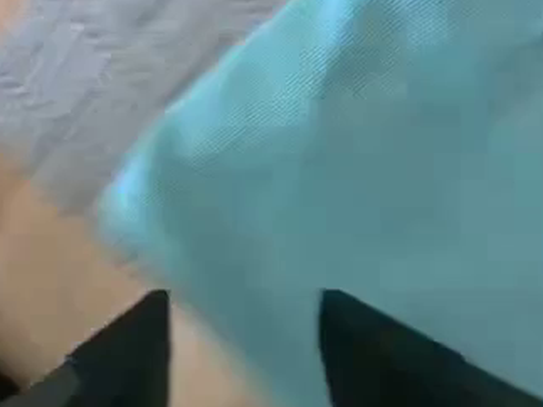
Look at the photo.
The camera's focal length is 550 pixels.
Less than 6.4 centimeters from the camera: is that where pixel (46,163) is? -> No
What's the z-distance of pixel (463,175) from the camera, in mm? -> Pixel (463,175) sits about 140 millimeters away.
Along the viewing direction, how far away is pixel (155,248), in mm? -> Looks like 153 millimeters.
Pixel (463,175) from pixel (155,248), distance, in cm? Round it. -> ~8 centimeters
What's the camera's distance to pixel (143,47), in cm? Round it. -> About 13 centimeters from the camera.
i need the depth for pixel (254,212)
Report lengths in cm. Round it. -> That's 15 centimeters.
